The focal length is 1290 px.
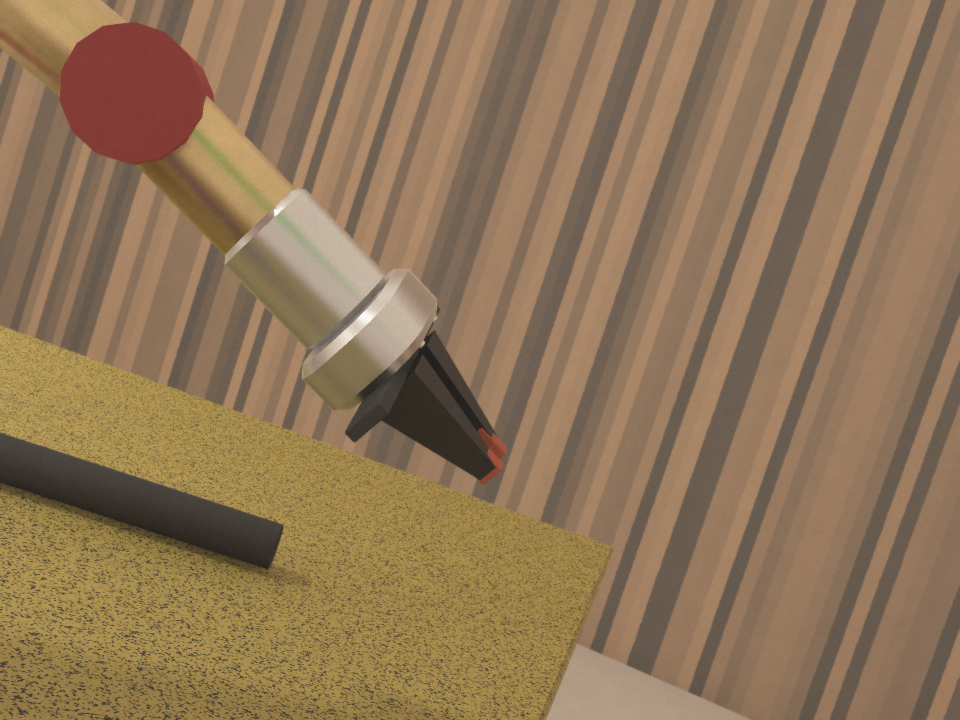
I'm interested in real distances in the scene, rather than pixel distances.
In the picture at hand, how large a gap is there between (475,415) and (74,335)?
3284mm

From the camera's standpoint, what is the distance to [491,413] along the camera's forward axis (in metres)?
3.197

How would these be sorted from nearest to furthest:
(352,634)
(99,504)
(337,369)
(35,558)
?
(337,369) → (35,558) → (352,634) → (99,504)

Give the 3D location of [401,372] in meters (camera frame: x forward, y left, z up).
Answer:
(0.536, 0.033, -0.005)

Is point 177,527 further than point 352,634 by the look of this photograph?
Yes

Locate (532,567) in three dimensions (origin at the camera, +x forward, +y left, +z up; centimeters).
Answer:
(89.9, -3.7, -14.5)

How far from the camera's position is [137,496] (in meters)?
0.677

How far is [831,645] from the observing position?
288.9cm

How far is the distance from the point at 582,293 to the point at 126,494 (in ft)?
8.195

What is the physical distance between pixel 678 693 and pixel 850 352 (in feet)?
2.859

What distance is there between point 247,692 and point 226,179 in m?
0.208

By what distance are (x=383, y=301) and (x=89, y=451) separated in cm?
36.4

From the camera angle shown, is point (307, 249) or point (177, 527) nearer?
point (307, 249)

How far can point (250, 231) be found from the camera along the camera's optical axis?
0.530m

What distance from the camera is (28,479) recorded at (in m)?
0.676

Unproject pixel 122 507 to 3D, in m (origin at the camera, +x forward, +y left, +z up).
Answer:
(0.676, 0.188, -0.077)

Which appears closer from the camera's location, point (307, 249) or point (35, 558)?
point (307, 249)

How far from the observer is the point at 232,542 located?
67.7cm

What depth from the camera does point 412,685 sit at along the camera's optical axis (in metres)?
0.589

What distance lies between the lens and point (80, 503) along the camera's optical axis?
679 mm

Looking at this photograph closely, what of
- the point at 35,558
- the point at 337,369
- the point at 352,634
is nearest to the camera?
the point at 337,369

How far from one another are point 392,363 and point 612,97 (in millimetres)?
2693

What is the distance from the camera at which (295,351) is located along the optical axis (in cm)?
339.8
